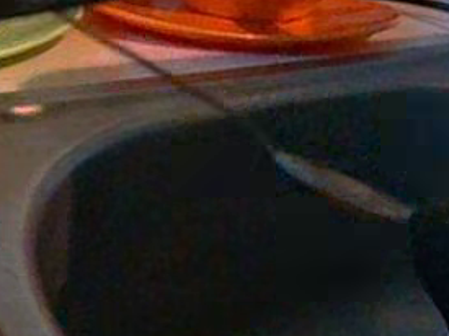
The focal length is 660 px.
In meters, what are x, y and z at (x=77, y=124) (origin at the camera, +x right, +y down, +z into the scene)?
(-0.058, -0.017, 0.254)

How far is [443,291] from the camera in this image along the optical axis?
0.099 m

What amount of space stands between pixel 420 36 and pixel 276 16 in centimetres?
10.0

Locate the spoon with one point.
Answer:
(338, 188)

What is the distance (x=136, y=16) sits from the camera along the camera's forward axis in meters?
0.384

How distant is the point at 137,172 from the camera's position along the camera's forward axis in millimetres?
265

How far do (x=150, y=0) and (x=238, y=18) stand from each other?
0.063m

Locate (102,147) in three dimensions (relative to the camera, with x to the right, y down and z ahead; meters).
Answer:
(-0.047, -0.008, 0.246)

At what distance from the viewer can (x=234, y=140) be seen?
303 mm

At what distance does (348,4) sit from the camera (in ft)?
1.535

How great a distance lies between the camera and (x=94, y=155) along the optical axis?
24.1 cm

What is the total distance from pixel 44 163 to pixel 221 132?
0.097 metres

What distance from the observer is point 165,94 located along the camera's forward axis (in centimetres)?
30.0

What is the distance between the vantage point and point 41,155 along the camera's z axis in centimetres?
22.7
